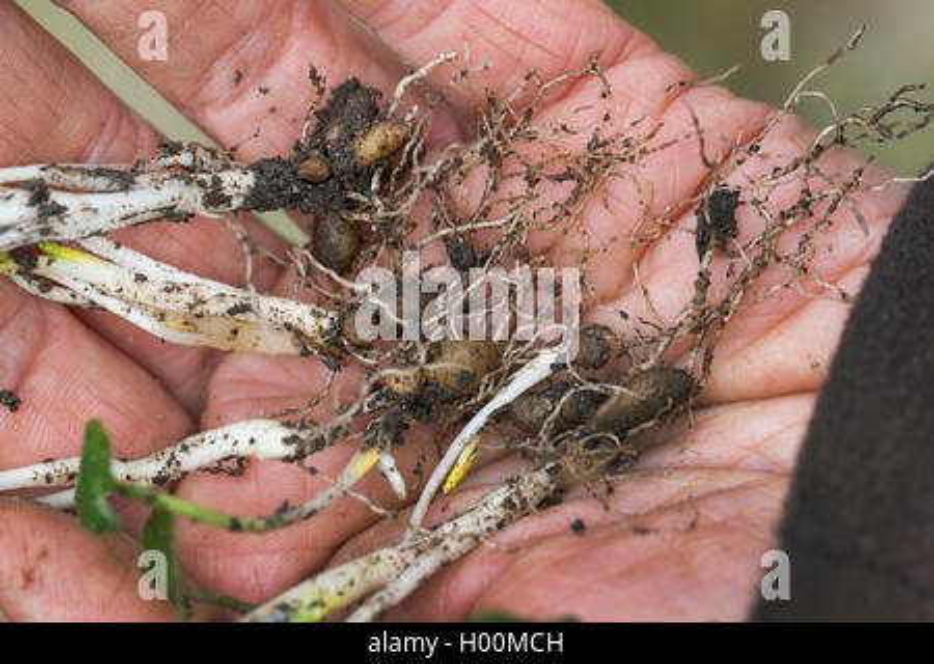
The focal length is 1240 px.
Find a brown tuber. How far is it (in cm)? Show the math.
Location: (447, 370)
Edges: (389, 389), (499, 353)
Size in pixels = √((499 - 389)² + (389 - 353)²) = 116 px
Physical size ≈ 1.7 cm
Depth = focal length × physical size / size in pixels = 1240 × 1.7 / 116 = 18.2 cm
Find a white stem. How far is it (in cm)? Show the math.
Location: (179, 301)
Edges: (9, 260), (328, 339)
Size in pixels = √((328 - 9)² + (339 - 260)²) = 329 px
Physical size ≈ 5.1 cm
Depth = focal length × physical size / size in pixels = 1240 × 5.1 / 329 = 19.2 cm
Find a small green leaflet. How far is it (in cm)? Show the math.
Location: (96, 482)
Edges: (94, 420), (98, 534)
Size in pixels = √((98 - 94)² + (534 - 420)²) = 114 px
Physical size ≈ 1.5 cm
Depth = focal length × physical size / size in pixels = 1240 × 1.5 / 114 = 16.3 cm
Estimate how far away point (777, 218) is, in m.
0.185
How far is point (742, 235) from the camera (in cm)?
18.8
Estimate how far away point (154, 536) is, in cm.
16.5
